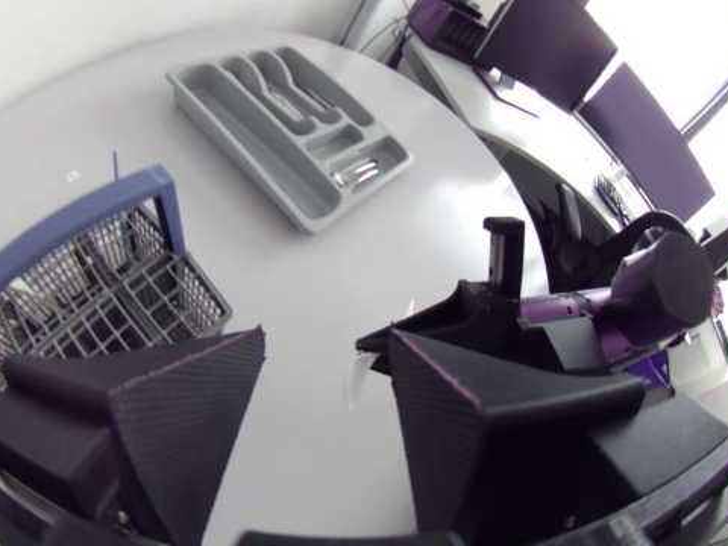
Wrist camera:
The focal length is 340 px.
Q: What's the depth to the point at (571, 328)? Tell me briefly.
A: From the lens, the point at (571, 328) is about 0.174 metres away.
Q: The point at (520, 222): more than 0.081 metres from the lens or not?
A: yes
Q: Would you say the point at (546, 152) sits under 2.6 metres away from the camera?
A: yes
